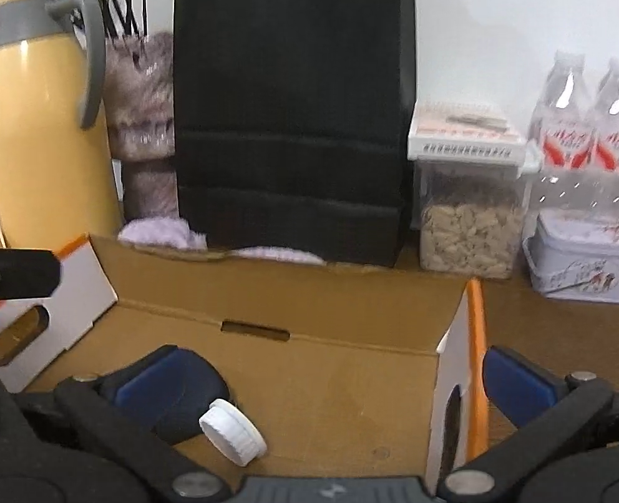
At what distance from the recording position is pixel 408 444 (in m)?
0.26

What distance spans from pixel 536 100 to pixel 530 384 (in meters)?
0.45

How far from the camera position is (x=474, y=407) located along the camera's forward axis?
199mm

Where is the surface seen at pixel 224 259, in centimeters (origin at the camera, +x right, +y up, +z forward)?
(-6.4, -0.6, 34.8)

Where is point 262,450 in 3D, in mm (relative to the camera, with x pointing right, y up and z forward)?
(-28, -114, 250)

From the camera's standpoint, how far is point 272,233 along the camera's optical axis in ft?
1.63

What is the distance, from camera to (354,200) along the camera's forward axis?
450 millimetres

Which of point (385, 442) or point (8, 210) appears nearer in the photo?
point (385, 442)

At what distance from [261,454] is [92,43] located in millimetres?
348

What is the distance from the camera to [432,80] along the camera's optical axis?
1.574ft

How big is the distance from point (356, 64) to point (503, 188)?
17.1cm

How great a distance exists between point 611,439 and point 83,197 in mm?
450

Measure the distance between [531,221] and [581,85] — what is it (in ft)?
0.51

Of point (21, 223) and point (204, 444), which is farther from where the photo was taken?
point (21, 223)

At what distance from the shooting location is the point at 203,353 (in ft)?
1.14

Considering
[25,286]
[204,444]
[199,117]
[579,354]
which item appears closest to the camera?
[25,286]

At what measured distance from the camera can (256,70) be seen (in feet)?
1.42

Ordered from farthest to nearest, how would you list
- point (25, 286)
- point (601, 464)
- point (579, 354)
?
point (579, 354), point (25, 286), point (601, 464)

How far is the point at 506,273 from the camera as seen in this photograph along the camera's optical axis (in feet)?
1.39

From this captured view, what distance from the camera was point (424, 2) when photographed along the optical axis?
17.48 inches

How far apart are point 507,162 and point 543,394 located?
0.963ft

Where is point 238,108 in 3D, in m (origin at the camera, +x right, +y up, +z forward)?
(-0.073, 0.145, 0.457)

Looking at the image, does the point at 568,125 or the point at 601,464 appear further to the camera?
the point at 568,125
